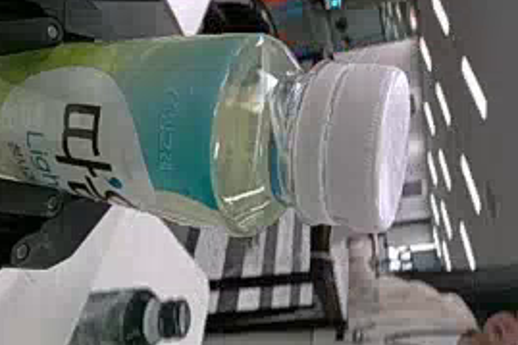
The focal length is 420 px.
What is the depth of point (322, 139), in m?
0.090
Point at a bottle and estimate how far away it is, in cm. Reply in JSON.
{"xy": [181, 128], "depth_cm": 9.1}
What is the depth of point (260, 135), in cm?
9.5
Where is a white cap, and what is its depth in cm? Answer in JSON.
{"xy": [349, 149], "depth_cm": 8.8}
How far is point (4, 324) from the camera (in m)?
0.354
